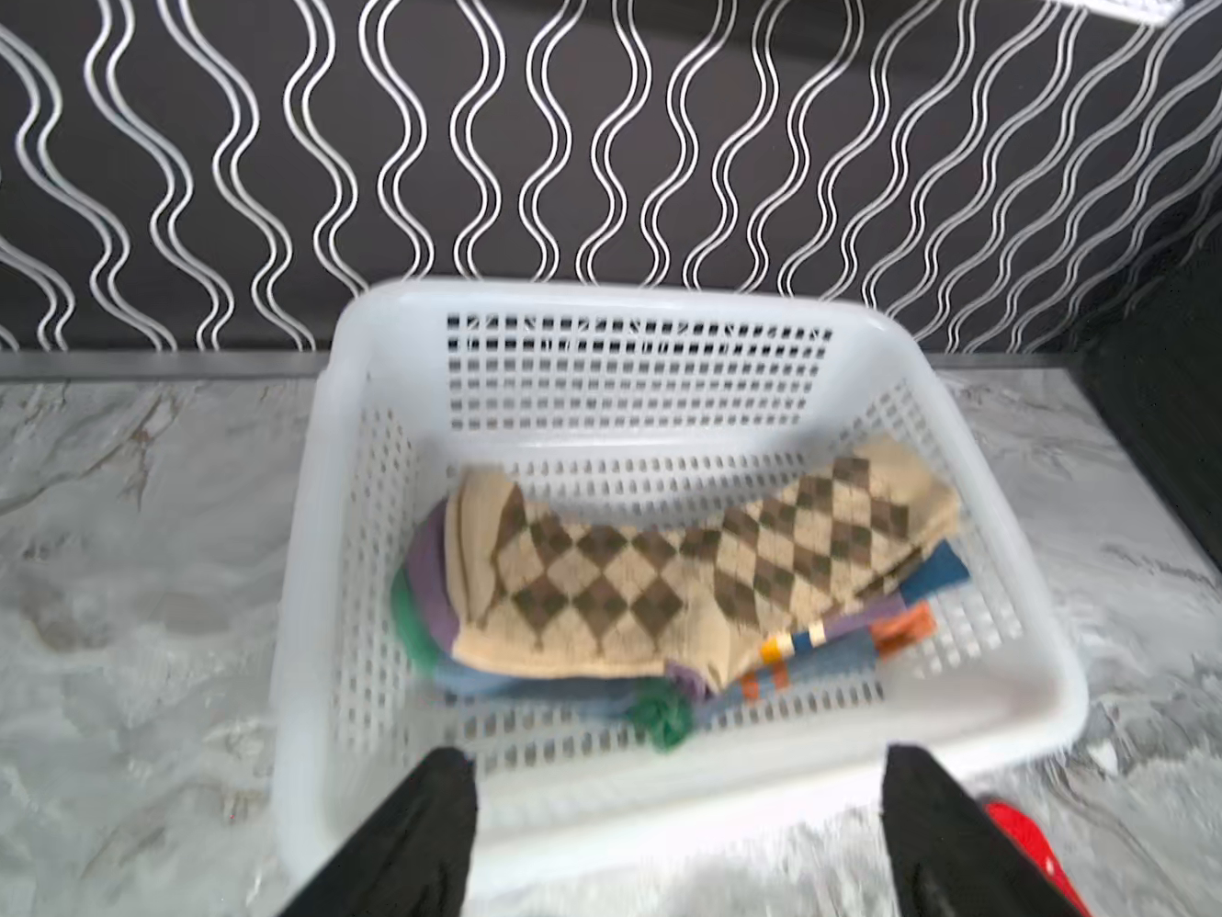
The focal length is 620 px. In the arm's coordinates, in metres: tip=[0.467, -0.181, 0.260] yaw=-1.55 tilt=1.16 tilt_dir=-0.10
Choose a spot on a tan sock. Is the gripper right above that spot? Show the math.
Tan sock: pixel (674, 572)
Going straight down, the gripper lands at: (539, 908)
Gap right in the picture: about 0.047 m
Gap up in the picture: about 0.134 m
Picture right, in the arm's axes = (cos(yaw), sin(yaw)) = (cos(-1.55), sin(-1.55)) = (0.021, -1.000)
Picture up, in the arm's axes = (-sin(yaw), cos(yaw)) = (1.000, 0.021)
Move = gap right * picture right + gap up * picture up = 0.047 * (0.021, -1.000) + 0.134 * (1.000, 0.021) = (0.135, -0.044) m
New position = tip + move = (0.467, -0.181) + (0.135, -0.044) = (0.602, -0.225) m
Distance to move = sqrt(0.135^2 + (-0.044)^2) = 0.142 m
Lined up (within 0.02 m)? 0.142 >= 0.02, so no
